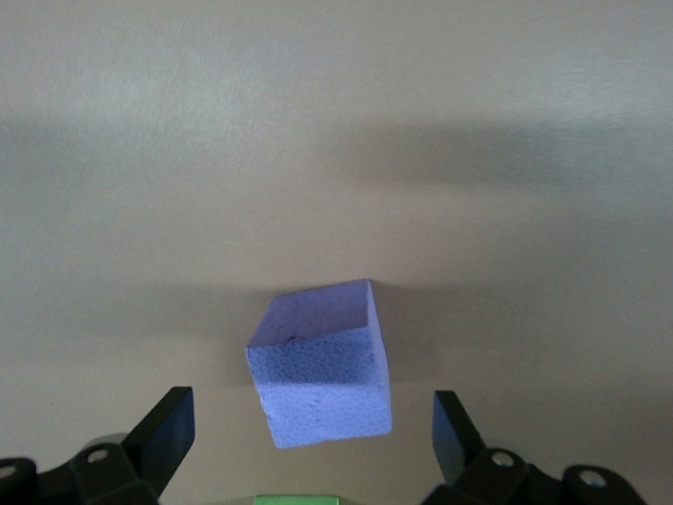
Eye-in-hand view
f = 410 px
Q1. Is the gripper's aim off the loose purple block @ <321, 368> by no more than 20mm? (yes/no)
A1. Yes

Q2. Going 12mm along the direction the fingers point: short of the loose purple block @ <321, 368> still? (yes/no)
A2. Yes

